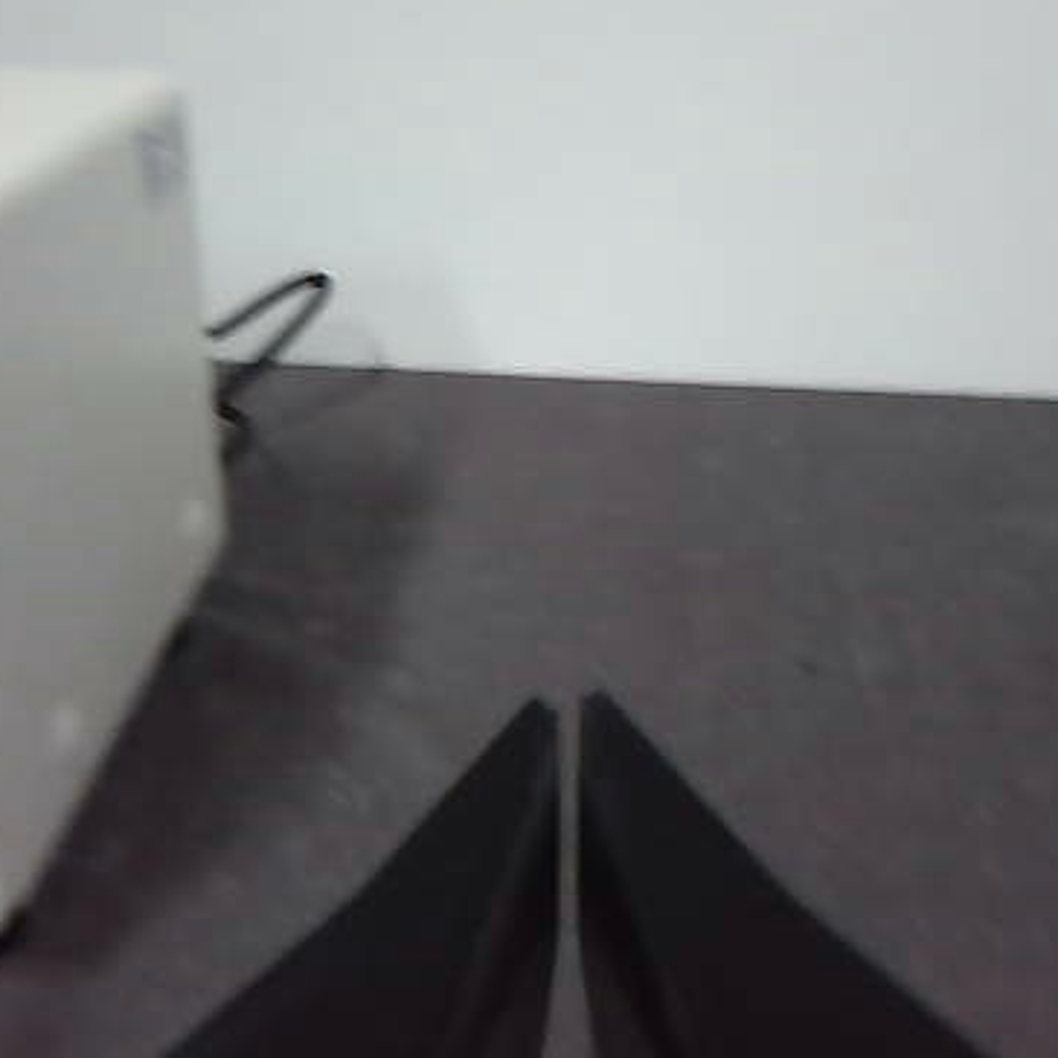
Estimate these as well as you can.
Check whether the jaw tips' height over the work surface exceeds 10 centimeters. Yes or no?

yes

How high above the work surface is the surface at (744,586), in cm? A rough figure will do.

0

